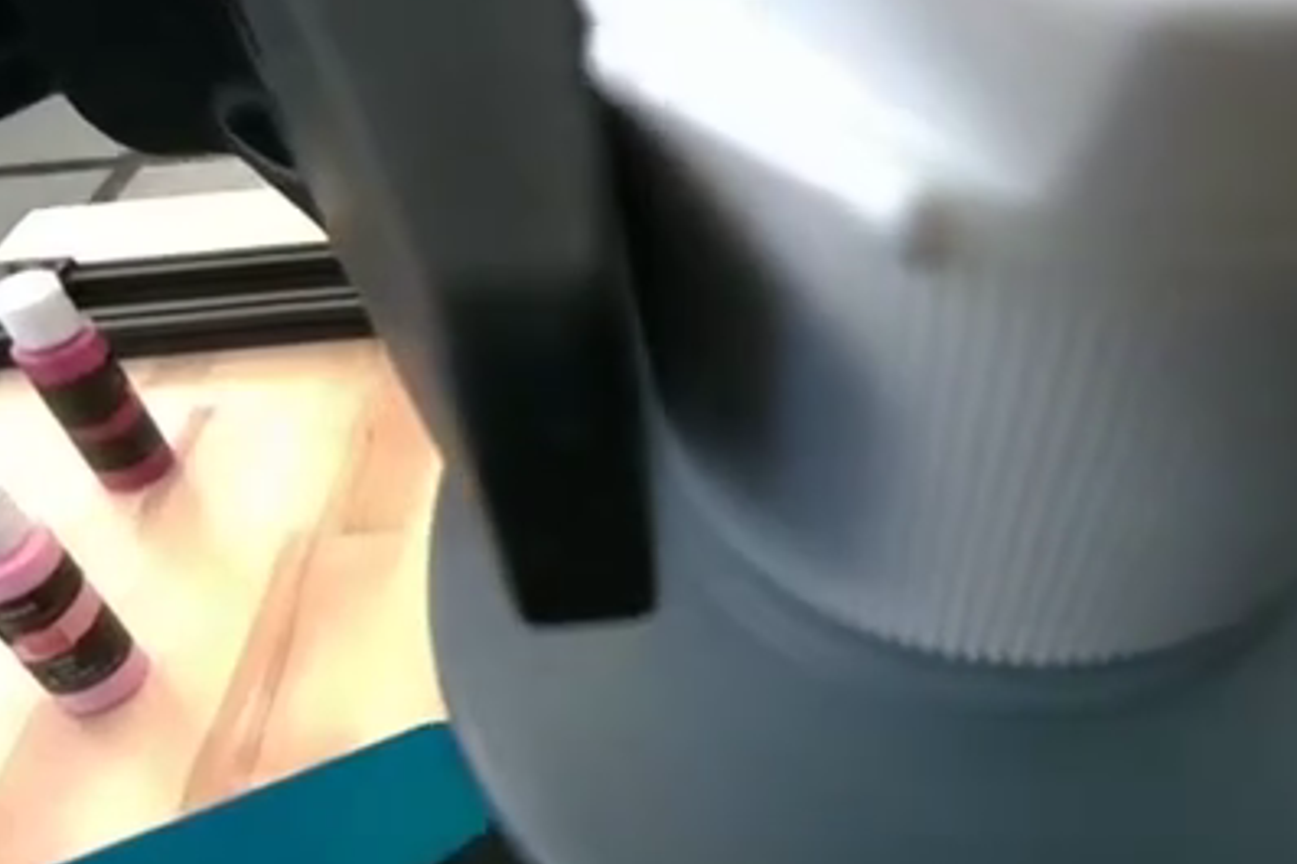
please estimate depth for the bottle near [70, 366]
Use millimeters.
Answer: Depth: 440 millimeters.
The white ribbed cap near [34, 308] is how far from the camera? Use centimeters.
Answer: It's about 42.8 centimeters away.
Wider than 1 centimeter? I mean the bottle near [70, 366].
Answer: yes
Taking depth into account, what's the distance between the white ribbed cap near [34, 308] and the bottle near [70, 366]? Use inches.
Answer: The distance is about 1.0 inches.
